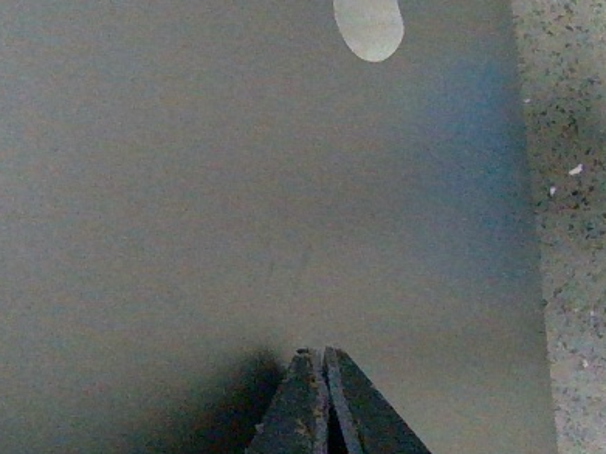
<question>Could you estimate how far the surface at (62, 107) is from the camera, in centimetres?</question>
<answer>about 7.8 centimetres</answer>
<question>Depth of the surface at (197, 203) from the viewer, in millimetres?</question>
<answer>about 93 millimetres</answer>
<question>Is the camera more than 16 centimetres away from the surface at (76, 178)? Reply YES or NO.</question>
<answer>NO</answer>
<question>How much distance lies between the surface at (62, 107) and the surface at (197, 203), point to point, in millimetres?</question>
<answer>about 25 millimetres</answer>
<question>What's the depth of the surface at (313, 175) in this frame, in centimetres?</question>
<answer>about 11.0 centimetres</answer>
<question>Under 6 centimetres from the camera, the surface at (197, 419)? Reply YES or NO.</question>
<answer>NO</answer>
